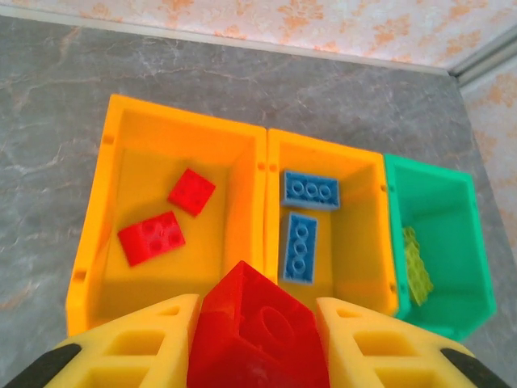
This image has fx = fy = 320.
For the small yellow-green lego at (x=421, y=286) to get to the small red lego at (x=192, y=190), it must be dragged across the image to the left.
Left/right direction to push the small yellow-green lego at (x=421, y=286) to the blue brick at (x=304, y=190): left.
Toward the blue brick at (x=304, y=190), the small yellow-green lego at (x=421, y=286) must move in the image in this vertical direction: up.
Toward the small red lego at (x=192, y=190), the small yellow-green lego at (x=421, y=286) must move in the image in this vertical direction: up.
